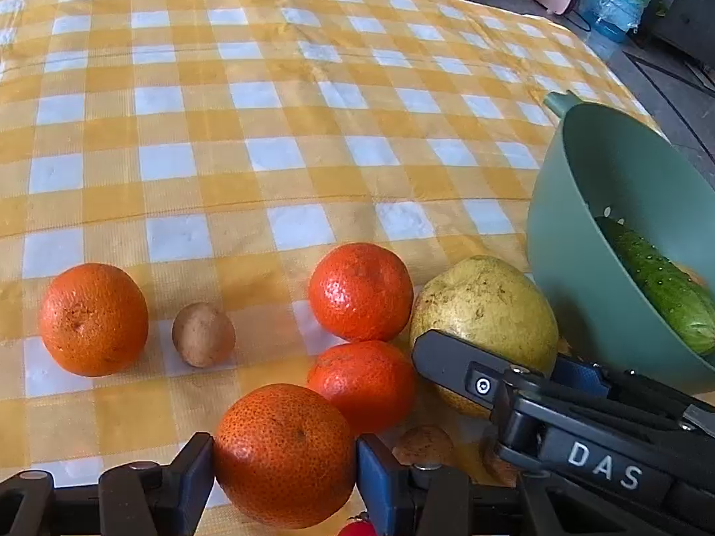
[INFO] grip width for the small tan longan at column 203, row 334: 2.5 centimetres
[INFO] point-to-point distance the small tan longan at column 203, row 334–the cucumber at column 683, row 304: 21.8 centimetres
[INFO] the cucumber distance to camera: 18.0 centimetres
